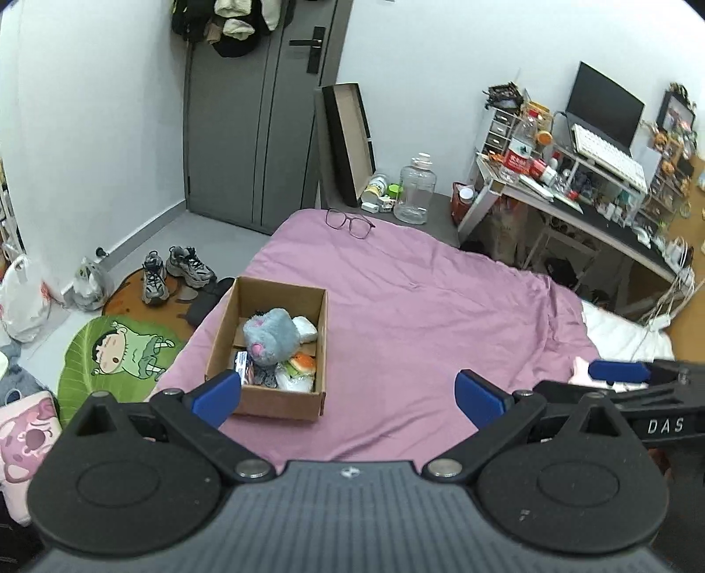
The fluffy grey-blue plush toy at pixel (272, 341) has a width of 0.080 metres.
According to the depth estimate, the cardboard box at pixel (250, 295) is 0.540 metres from the camera.
